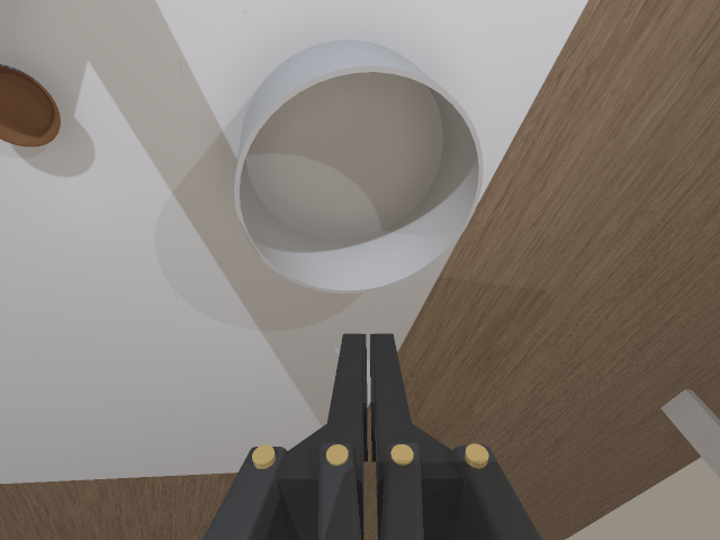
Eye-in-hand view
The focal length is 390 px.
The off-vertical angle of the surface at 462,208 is 0°.
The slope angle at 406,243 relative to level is 90°.
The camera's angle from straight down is 41°.
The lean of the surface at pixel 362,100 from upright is 90°.
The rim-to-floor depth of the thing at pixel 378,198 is 76 mm.
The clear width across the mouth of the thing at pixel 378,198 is 172 mm.
